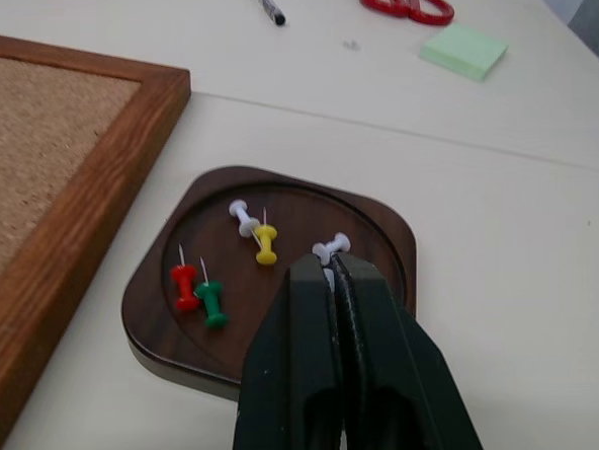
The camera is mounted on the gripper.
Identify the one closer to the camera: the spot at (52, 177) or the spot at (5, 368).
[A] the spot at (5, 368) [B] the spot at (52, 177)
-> A
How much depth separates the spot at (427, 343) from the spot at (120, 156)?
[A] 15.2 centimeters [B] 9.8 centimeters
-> B
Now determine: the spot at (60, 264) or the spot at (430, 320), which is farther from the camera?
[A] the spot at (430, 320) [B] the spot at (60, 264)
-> A
